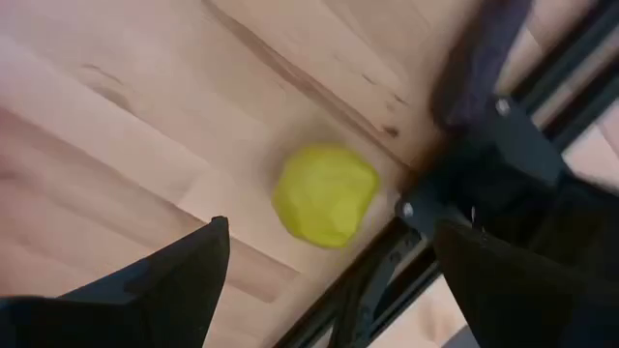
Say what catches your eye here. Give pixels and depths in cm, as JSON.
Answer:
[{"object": "lemon", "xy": [326, 194], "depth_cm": 20.4}, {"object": "black frame rail", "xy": [363, 275], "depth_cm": 28.6}]

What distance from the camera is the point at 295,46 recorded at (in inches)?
8.64

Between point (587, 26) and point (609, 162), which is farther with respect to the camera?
point (609, 162)

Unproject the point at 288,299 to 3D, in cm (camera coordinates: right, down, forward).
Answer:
(-1.8, 12.2, 31.0)

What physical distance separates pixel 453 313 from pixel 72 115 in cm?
41.7

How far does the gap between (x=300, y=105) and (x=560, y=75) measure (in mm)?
213

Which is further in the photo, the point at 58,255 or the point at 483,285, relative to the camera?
the point at 58,255

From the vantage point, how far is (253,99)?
0.749ft

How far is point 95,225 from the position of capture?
244mm

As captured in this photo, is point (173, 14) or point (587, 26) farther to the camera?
point (587, 26)

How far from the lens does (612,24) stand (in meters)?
0.241

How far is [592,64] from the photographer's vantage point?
262mm

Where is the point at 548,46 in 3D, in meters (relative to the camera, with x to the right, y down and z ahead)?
(0.201, -0.107, 0.257)

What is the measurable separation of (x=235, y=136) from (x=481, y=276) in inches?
7.58

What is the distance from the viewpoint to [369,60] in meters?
0.232

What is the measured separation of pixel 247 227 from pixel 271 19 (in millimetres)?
164

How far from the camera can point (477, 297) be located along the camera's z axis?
0.084m

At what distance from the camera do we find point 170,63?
210 mm
